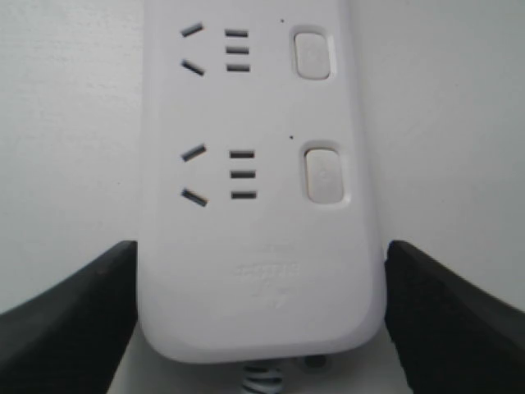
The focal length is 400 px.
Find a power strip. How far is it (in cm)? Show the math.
Location: (261, 256)
Opposite edges: (143, 181), (369, 181)
Span in pixels = 369 - 143 = 226 px
Physical span: about 6.9 cm
Depth = focal length * physical span / span in pixels = 400 * 6.9 / 226 = 12.2 cm
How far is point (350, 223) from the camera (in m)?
0.12
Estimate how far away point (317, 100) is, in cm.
13.3
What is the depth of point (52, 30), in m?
0.15
